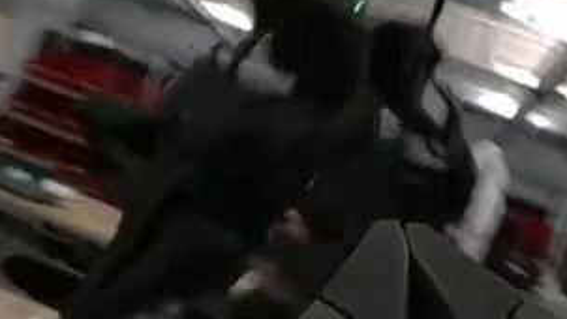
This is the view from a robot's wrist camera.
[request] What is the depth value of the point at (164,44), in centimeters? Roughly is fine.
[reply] ~510 cm
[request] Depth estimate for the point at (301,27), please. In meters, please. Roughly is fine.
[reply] ~0.30 m
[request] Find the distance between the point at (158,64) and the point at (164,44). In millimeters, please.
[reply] ~178 mm
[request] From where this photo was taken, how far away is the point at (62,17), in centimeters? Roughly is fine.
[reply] ~517 cm
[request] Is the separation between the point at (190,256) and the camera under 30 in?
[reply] Yes
